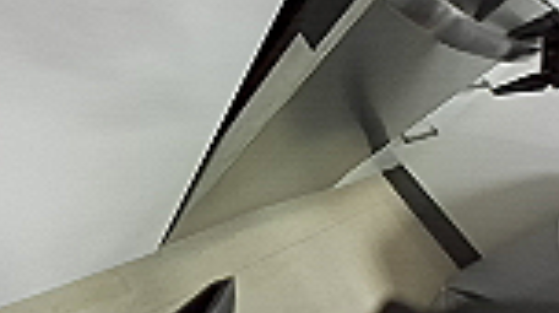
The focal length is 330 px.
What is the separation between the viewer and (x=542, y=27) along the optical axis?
47.0 centimetres

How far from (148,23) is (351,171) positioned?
35.87 inches

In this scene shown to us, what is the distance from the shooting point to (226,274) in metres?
0.890

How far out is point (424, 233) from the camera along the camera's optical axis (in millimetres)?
1421

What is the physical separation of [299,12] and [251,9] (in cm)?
5.3

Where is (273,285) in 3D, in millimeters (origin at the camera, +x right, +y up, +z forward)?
(-15, -360, 939)

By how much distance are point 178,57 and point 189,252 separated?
668mm

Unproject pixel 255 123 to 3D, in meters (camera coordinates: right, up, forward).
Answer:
(-0.035, 0.049, 0.488)

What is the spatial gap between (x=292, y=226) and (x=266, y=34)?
828mm

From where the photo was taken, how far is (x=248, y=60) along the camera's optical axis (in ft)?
1.224

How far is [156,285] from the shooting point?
790 millimetres

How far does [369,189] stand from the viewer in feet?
4.694

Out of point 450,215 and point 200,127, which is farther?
point 450,215

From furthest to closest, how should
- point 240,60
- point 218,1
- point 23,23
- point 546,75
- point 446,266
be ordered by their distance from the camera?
point 446,266 → point 546,75 → point 240,60 → point 218,1 → point 23,23

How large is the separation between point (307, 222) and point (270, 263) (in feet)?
0.722

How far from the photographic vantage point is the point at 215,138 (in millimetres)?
487

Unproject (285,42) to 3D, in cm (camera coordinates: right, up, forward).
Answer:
(0.6, 12.6, 36.7)

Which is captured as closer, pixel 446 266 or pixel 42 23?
pixel 42 23

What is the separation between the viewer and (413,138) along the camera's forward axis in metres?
1.134

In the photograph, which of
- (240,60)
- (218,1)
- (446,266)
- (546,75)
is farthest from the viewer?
(446,266)

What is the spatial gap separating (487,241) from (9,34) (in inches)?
59.22

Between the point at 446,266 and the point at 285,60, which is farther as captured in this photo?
the point at 446,266

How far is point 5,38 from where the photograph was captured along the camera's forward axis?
0.235m
